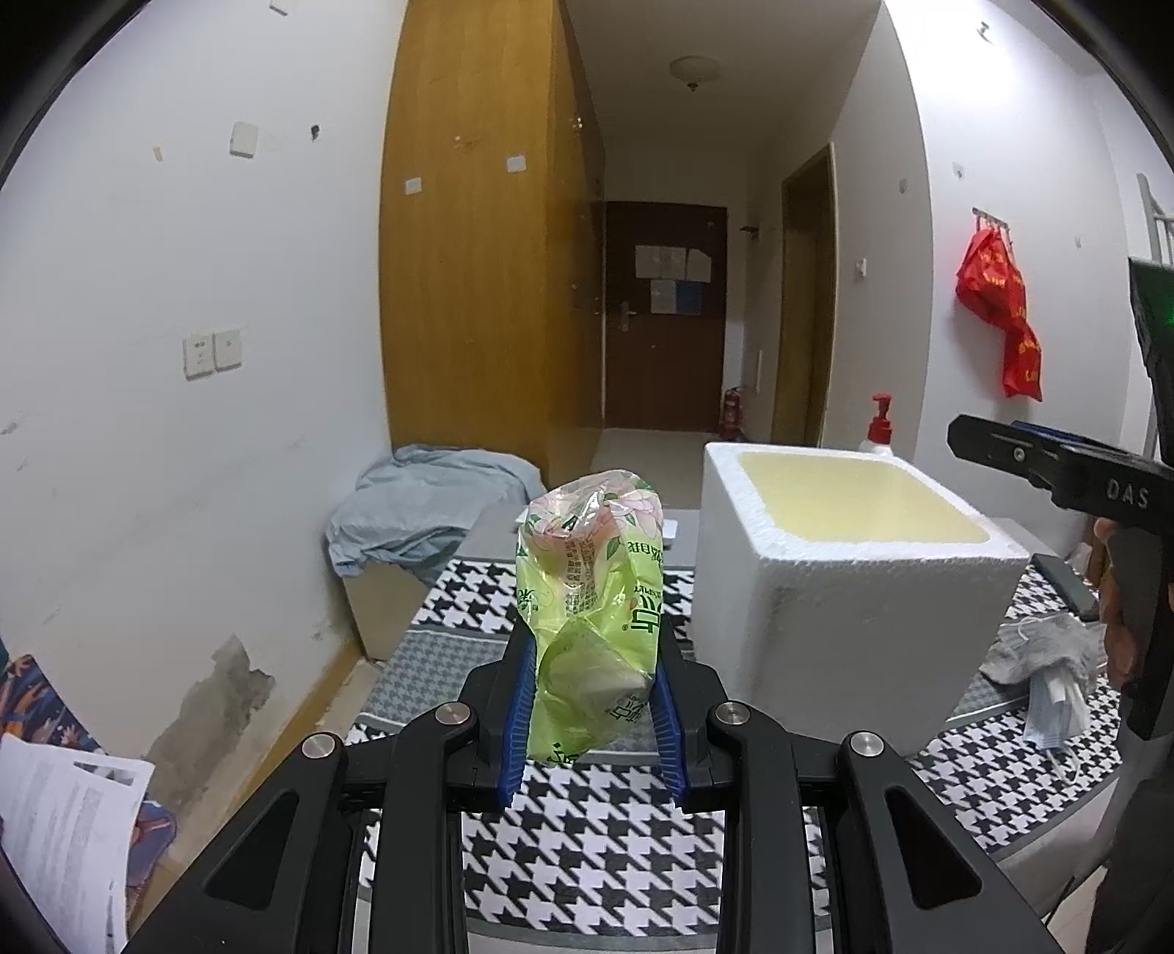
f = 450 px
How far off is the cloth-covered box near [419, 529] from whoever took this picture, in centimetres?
Around 109.9 cm

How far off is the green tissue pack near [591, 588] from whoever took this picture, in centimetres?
Around 11.6 cm

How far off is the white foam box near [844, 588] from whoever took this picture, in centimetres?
Around 17.2 cm

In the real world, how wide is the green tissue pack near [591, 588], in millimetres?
Around 36 mm

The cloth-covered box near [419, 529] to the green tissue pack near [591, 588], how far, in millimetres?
Around 1076 mm

